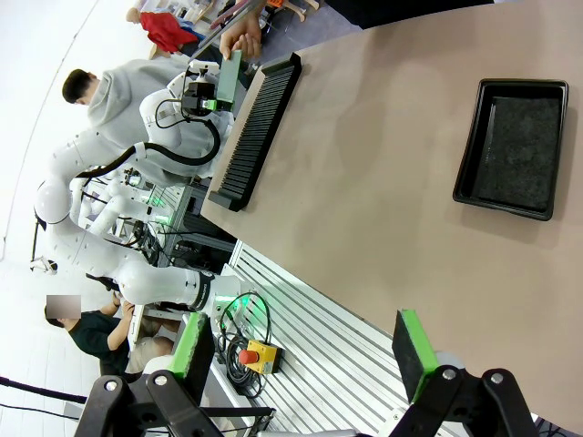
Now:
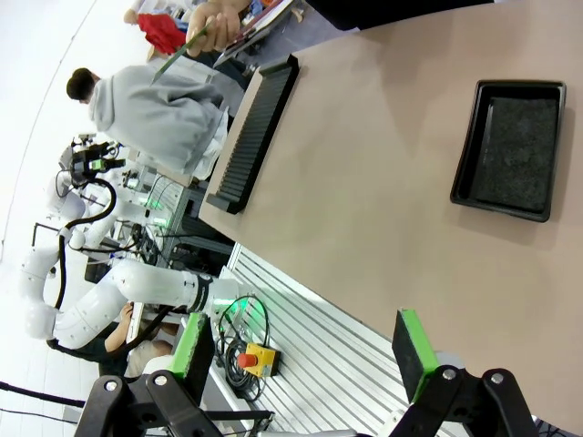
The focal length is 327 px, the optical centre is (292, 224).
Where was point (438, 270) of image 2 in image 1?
[440, 268]
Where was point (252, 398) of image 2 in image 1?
[253, 394]
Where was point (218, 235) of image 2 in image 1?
[219, 232]
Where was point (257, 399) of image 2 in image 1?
[258, 395]
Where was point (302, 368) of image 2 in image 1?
[303, 365]
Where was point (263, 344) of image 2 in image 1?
[265, 341]
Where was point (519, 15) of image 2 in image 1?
[522, 15]
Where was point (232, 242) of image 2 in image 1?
[234, 239]
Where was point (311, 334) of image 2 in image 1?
[313, 332]
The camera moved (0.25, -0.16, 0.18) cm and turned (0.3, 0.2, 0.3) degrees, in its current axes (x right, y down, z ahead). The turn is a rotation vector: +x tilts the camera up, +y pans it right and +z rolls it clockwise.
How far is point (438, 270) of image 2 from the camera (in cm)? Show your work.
Match in image 1: (440, 268)
Lens distortion: too large to triangulate
Depth ≈ 40.5 cm
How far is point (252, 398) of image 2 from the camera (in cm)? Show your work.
Match in image 1: (253, 394)
Lens distortion: too large to triangulate
Depth ≈ 84.8 cm
